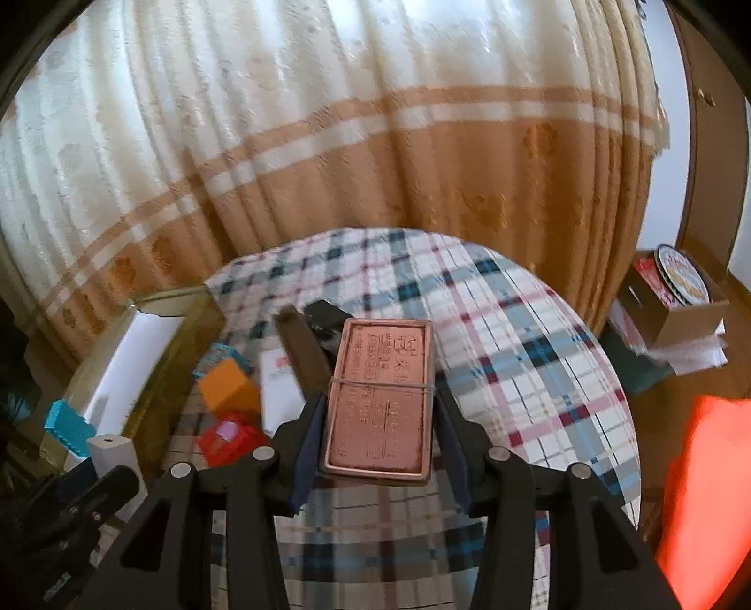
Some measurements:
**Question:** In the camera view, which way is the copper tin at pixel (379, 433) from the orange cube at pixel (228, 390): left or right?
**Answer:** right

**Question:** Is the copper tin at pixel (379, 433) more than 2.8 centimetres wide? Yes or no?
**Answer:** yes

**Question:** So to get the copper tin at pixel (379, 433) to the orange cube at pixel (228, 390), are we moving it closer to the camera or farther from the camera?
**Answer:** farther

